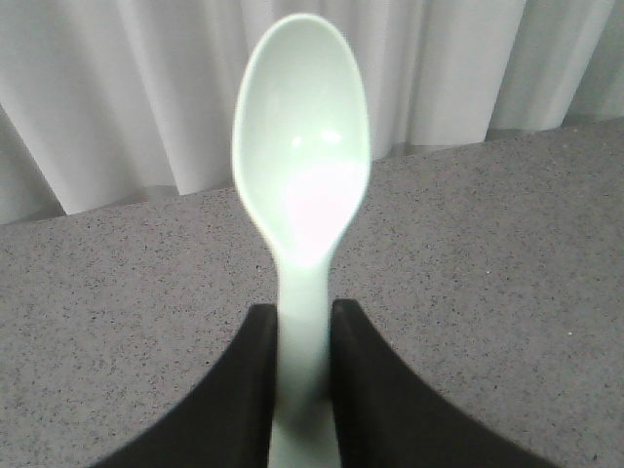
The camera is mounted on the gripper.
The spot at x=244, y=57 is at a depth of 57.1 cm.
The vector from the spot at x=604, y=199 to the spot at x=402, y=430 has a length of 64.8 cm.
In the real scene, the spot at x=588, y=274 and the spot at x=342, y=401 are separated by 53.2 cm, point to point.
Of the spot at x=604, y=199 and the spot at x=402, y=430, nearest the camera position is the spot at x=402, y=430.
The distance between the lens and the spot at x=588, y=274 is 53.5 cm.
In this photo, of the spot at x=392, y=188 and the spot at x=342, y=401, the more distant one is the spot at x=392, y=188.
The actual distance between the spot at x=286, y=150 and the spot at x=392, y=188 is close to 51.6 cm.
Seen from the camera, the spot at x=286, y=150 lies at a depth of 13.6 cm.
